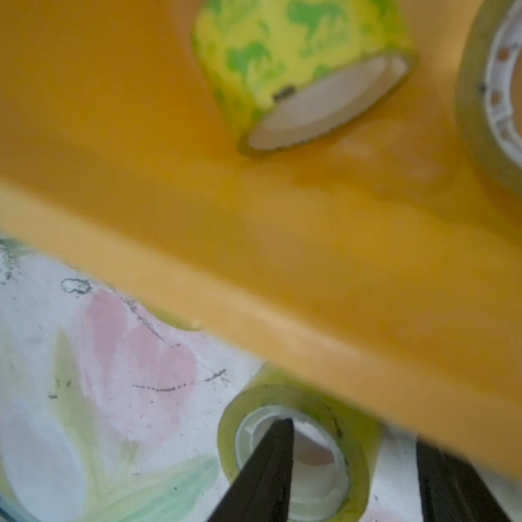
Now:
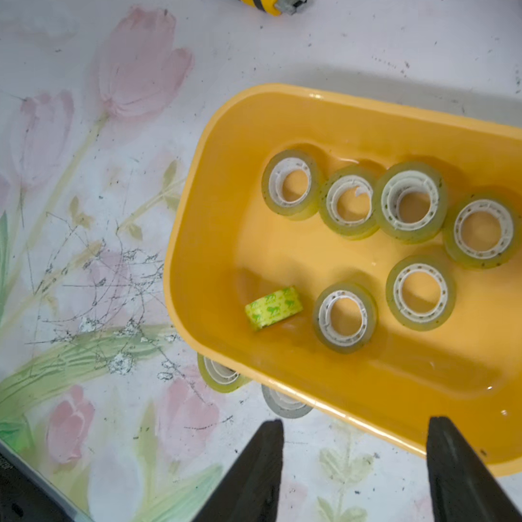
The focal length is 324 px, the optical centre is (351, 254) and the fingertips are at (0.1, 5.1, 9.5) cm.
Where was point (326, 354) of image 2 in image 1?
[494, 222]
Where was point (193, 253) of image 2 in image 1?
out of view
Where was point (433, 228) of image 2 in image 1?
out of view
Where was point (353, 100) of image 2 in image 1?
out of view
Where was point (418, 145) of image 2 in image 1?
out of view
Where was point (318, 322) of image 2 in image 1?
[481, 100]
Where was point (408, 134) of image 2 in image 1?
out of view
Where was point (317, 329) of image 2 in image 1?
[476, 129]
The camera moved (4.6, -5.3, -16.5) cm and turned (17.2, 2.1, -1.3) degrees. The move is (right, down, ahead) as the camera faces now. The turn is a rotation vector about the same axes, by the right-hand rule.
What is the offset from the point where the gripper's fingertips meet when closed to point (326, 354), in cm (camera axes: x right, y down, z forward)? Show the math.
Match in image 1: (494, 222)
Lens distortion: small
Corrected for the turn = (494, 222) rotated by (-17.2, -2.1, 1.3) degrees = (482, 323)
Shift in x = 482 - 326 = 156 px
Pixels from centre = 482 - 351 = 131 px
Depth = (focal length * move right - pixels from centre * move ahead) / shift = (324 * 4.6 - 131 * (-16.5)) / 156 = (1490.4 - (-2161.5)) / 156 = 3651.9 / 156 = 23.4 cm
Right of the camera ~ -1.8 cm
Down from the camera ~ 6.7 cm
Offset = (right, down, depth) - fingertips = (-1.8, 6.7, 23.4) - (0.1, 5.1, 9.5) = (-1.9, 1.6, 13.9) cm
Between the fingers? no
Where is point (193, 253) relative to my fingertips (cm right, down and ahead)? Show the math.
Match in image 1: out of view, so can't triangulate
Depth ~ 23.3 cm
Right of the camera = (x - centre x) * depth / focal length = (193 - 351) * 23.3 / 324 = -11.4 cm
Down from the camera = (y - centre y) * depth / focal length = (253 - 254) * 23.3 / 324 = -0.1 cm
Offset = (right, down, depth) - fingertips = (-11.4, -0.1, 23.3) - (0.1, 5.1, 9.5) = (-11.5, -5.2, 13.8) cm
Between the fingers? no
